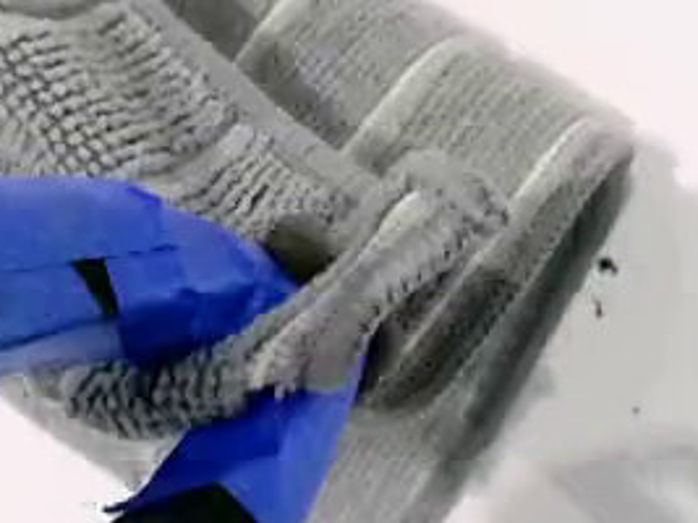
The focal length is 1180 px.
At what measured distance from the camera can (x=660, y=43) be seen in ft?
0.592

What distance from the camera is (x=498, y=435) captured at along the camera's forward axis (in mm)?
219

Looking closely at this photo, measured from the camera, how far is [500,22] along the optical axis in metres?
0.192

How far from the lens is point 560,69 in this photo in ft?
0.622

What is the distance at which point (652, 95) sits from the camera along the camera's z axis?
0.184 m

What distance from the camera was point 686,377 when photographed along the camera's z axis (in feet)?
0.646

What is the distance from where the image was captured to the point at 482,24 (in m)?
0.193

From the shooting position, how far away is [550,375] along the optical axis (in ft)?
0.690
